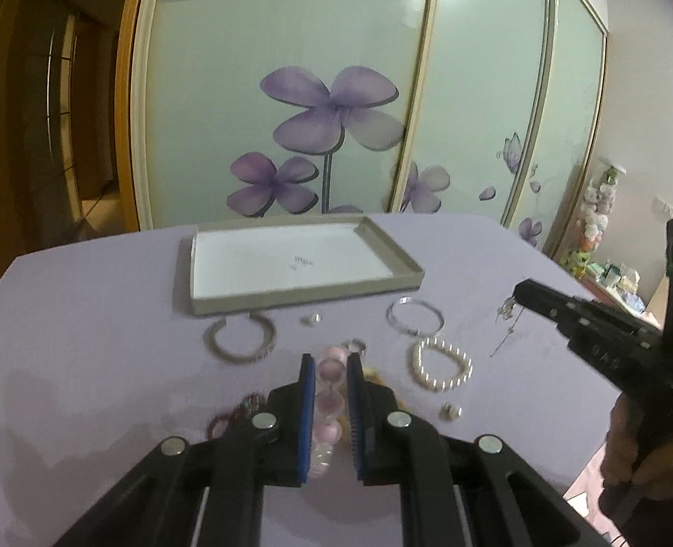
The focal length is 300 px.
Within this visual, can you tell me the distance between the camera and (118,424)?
0.572 feet

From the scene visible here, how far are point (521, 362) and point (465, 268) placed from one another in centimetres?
21.4

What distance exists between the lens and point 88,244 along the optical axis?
38.7 centimetres

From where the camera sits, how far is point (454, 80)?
0.863 m

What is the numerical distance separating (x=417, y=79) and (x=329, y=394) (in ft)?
3.256

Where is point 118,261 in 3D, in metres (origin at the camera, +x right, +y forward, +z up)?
(-0.328, 0.362, 0.023)

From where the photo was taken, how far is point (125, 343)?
24.7 centimetres

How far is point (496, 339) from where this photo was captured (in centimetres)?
33.8

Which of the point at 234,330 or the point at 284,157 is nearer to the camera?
the point at 234,330

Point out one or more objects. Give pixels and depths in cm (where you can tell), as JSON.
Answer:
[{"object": "pink bead bracelet", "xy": [331, 377]}, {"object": "pearl bracelet", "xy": [442, 364]}, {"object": "thin silver hoop", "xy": [415, 316]}, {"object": "shallow grey tray", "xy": [306, 296], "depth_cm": 33.7}]

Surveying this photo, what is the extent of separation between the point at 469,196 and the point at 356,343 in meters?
1.174

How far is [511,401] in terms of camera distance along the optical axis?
25.5 cm

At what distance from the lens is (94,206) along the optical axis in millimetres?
2296

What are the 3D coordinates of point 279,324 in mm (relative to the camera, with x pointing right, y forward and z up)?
(-61, 313, -54)

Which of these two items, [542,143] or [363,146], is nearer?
[363,146]

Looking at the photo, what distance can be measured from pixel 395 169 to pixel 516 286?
85.6 centimetres

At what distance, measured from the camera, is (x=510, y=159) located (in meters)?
1.211

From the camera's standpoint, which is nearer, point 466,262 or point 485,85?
point 466,262
